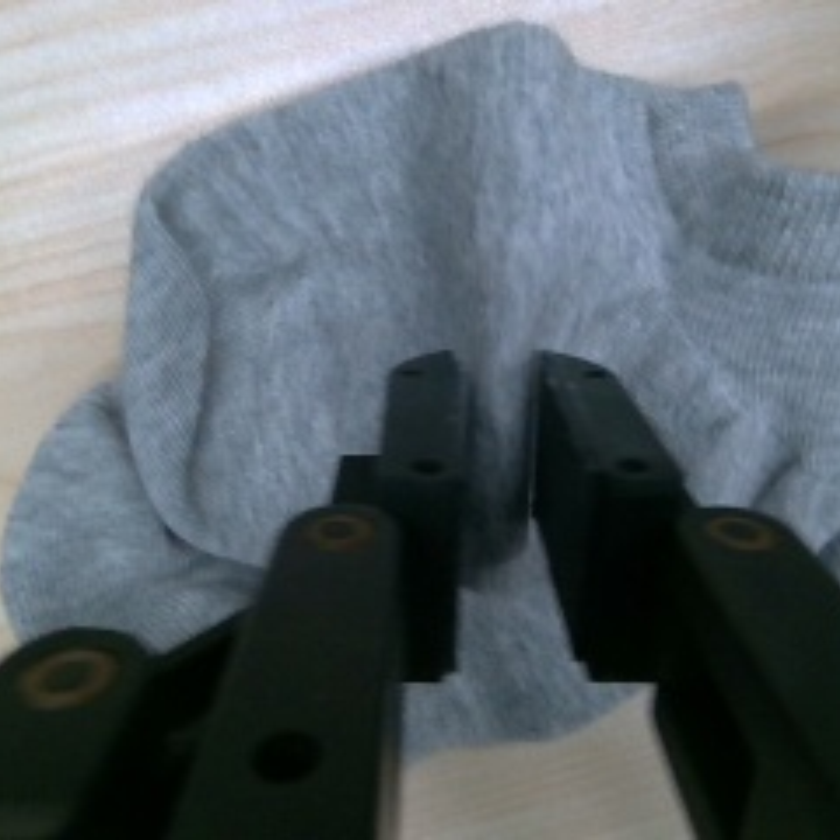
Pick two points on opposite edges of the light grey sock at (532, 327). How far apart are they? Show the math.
Physical size ≈ 11.3 cm
Opposite edges: (426, 750), (597, 72)
Apparent size = √((597 − 426)² + (750 − 72)²) = 699 px
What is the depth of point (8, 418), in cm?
13.2
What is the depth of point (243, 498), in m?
0.119
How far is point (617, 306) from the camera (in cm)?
12.3
